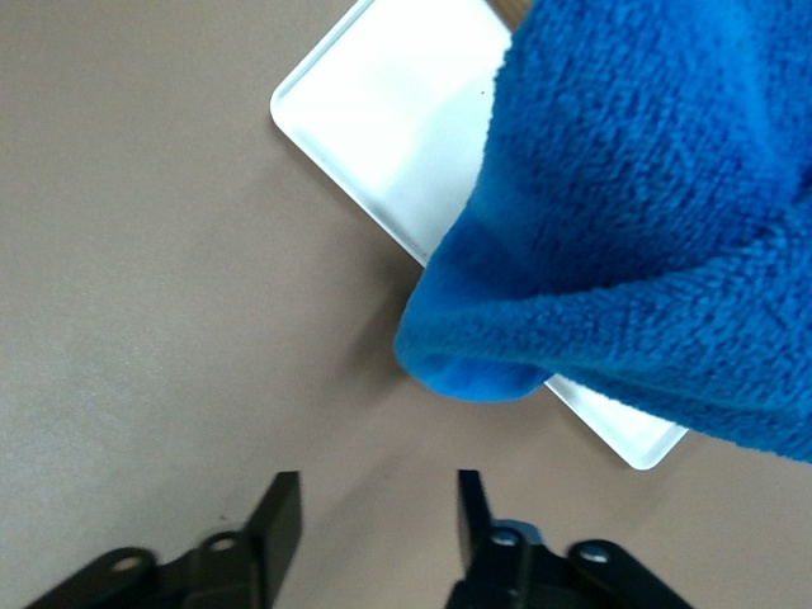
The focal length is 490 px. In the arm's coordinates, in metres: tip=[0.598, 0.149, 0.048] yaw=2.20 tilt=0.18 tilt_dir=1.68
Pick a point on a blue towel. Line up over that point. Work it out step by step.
Blue towel: pixel (627, 250)
Spot straight below the gripper: (367, 427)
Error right in the picture ≈ 0.042 m
Error up in the picture ≈ 0.085 m
Picture right, in the arm's axes = (cos(yaw), sin(yaw)) = (cos(2.20), sin(2.20)) = (-0.589, 0.808)
Picture up, in the arm's axes = (-sin(yaw), cos(yaw)) = (-0.808, -0.589)
Move = error right × picture right + error up × picture up = 0.042 × (-0.589, 0.808) + 0.085 × (-0.808, -0.589) = (-0.093, -0.016) m
Target = tip + move = (0.598, 0.149) + (-0.093, -0.016) = (0.505, 0.133) m
Distance to move = √((-0.093)² + (-0.016)²) = 0.094 m
Lined up already (within 0.02 m)? 0.094 ≥ 0.02, so no
